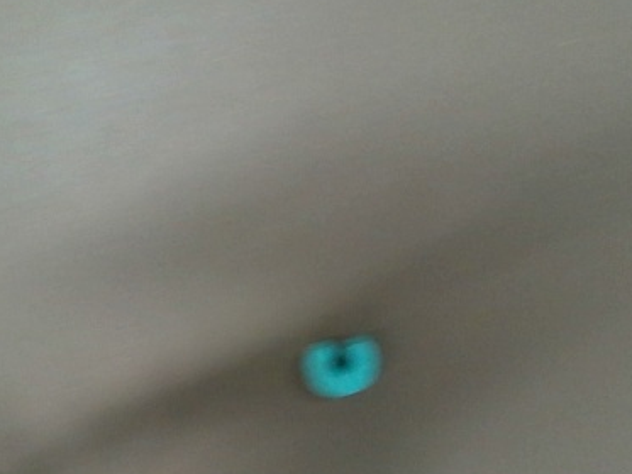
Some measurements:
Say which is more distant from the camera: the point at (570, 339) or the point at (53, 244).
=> point at (570, 339)
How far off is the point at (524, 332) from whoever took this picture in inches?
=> 10.8
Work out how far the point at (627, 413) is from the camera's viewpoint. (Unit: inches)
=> 11.3
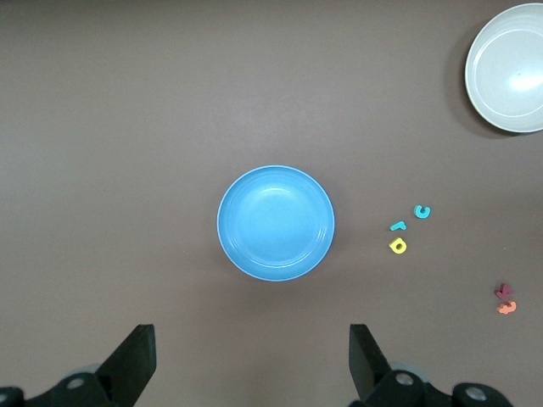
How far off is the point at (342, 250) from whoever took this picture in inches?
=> 22.8
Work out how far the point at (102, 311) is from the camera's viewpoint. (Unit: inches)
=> 23.6
